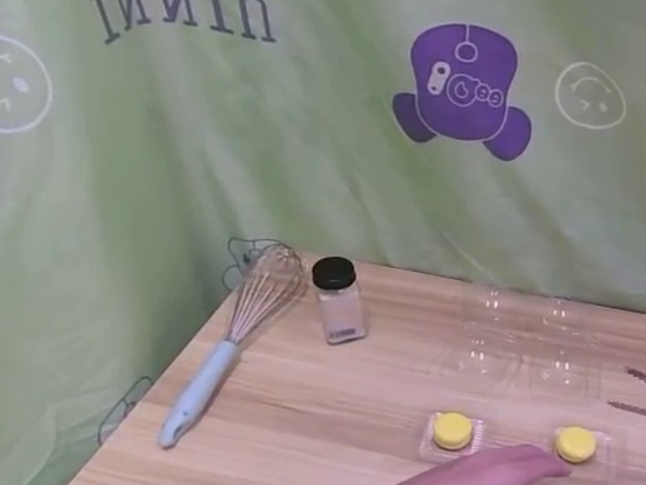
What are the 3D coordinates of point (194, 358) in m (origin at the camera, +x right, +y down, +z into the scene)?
(-0.127, 0.134, 0.708)

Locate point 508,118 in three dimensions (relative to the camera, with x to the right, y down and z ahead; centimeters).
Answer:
(17.5, -13.3, 60.1)

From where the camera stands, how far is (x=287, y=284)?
787 millimetres

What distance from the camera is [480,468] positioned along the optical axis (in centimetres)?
43.8

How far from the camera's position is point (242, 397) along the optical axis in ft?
2.223

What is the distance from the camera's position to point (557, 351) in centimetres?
65.0

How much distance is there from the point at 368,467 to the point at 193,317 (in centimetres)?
34.1

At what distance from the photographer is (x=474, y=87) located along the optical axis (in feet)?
1.930

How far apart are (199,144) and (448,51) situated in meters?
0.328

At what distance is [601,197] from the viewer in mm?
624

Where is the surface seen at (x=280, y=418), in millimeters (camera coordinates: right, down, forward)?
(-41, 192, 646)

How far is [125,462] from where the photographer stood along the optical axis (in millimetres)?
634

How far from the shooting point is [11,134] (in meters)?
0.560

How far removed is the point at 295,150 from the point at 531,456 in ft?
1.489

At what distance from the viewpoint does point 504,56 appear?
0.570 m
